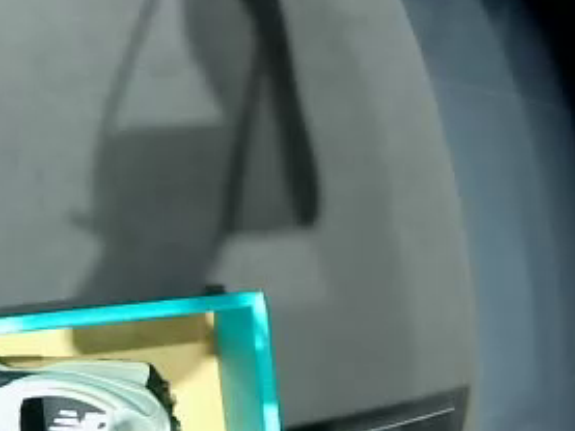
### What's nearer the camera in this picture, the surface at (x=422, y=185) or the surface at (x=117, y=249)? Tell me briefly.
I'd say the surface at (x=117, y=249).

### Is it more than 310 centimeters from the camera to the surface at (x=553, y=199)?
no

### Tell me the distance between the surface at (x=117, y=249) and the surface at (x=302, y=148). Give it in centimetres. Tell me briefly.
Somewhere around 19.0 centimeters.

